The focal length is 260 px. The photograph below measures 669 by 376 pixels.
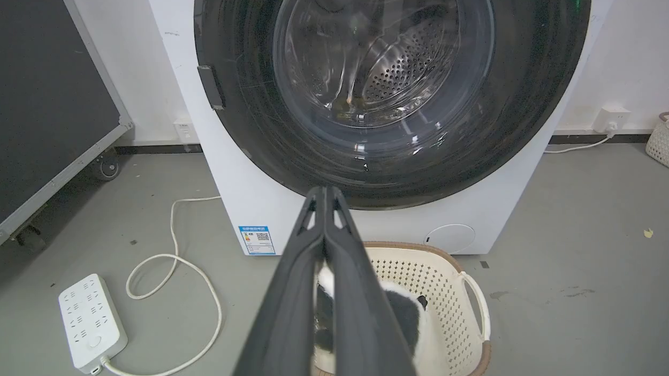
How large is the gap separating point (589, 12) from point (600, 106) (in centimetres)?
98.8

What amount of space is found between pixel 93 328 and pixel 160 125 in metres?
0.795

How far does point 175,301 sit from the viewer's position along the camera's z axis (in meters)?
0.618

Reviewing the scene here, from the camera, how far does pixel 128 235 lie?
31.30 inches

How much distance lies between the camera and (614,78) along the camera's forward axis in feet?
2.840

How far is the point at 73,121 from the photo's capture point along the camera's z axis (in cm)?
80.6

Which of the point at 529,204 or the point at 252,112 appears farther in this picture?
the point at 529,204

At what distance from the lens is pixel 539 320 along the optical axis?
552mm

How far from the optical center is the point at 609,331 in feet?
1.705

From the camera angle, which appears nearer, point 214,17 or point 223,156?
point 214,17

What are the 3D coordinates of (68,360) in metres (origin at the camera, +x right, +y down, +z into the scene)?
(-0.573, 0.374, 0.524)

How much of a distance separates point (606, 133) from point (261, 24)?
1320 millimetres

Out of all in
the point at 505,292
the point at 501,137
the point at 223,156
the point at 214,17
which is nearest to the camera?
the point at 214,17

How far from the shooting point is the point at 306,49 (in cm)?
38.2

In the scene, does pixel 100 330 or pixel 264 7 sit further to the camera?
pixel 100 330

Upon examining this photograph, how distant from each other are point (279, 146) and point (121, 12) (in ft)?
2.863

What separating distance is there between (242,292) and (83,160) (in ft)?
2.493

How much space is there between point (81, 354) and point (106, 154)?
2.556 ft

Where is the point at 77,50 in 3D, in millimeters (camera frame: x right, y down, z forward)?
(-852, -456, 793)

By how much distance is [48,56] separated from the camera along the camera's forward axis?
2.313ft

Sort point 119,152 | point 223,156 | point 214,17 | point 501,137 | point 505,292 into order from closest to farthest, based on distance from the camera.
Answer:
point 214,17 → point 501,137 → point 223,156 → point 505,292 → point 119,152

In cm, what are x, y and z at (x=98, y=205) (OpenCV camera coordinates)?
(-86.2, 6.5, 91.5)

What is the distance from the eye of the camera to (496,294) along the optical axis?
59.9 cm
